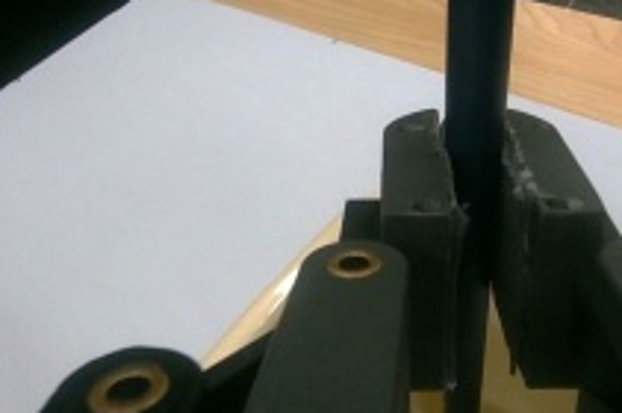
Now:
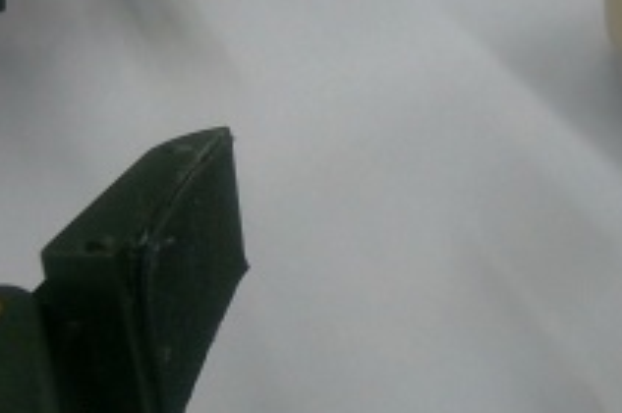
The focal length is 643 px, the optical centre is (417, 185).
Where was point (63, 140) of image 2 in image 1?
out of view
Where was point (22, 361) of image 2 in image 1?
on the gripper
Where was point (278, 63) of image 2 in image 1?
out of view
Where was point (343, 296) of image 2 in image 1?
out of view
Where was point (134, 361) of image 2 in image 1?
on the gripper
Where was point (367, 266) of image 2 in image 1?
out of view
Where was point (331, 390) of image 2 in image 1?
out of view
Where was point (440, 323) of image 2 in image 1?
out of view
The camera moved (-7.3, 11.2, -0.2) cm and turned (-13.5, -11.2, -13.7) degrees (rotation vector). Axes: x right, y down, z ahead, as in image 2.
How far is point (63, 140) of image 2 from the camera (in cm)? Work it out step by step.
Same point in image 1: out of view, so can't triangulate
Estimated depth ≈ 26.4 cm
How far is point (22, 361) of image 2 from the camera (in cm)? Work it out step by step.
Same point in image 1: it moves with the camera, so can't triangulate
Estimated depth ≈ 6.0 cm
